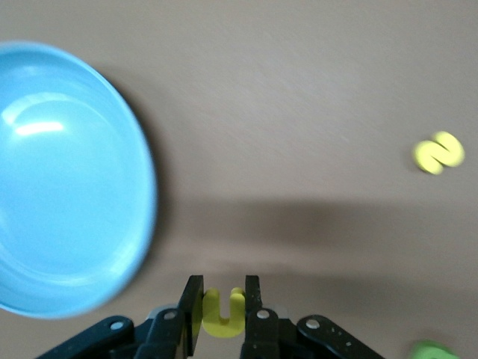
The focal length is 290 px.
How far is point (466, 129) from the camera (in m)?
0.179
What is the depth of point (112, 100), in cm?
19.7
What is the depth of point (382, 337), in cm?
20.0
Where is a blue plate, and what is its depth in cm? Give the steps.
Position in the image: (112, 247)
Edges: (78, 59), (78, 314)
Apparent size = 314 - 59 = 255 px
Physical size: about 17.8 cm
Distance from the camera = focal length * physical size / apparent size = 290 * 17.8 / 255 = 20.2 cm
